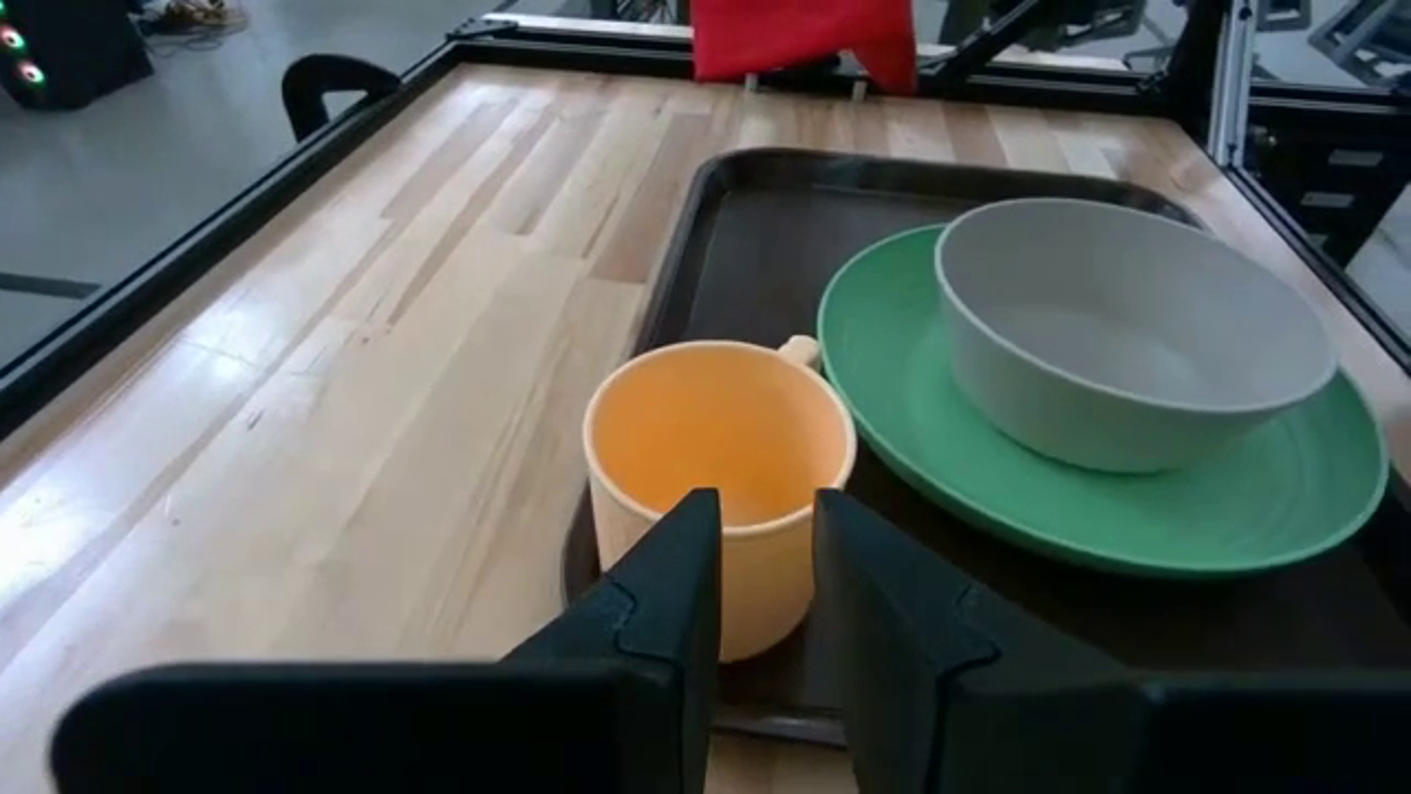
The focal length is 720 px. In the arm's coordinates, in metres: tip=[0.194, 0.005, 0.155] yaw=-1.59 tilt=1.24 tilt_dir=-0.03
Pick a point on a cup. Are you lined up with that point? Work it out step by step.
Cup: pixel (717, 415)
Going straight down, the gripper lands: below the picture
Error right in the picture ≈ -0.005 m
Error up in the picture ≈ 0.134 m
Picture right, in the arm's axes = (cos(yaw), sin(yaw)) = (cos(-1.59), sin(-1.59)) = (-0.019, -1.000)
Picture up, in the arm's axes = (-sin(yaw), cos(yaw)) = (1.000, -0.019)
Move = error right × picture right + error up × picture up = -0.005 × (-0.019, -1.000) + 0.134 × (1.000, -0.019) = (0.134, 0.002) m
New position = tip + move = (0.194, 0.005) + (0.134, 0.002) = (0.328, 0.007) m
Length of the move = √(0.134² + 0.002²) = 0.134 m
Lined up (within 0.02 m)? 0.134 ≥ 0.02, so no
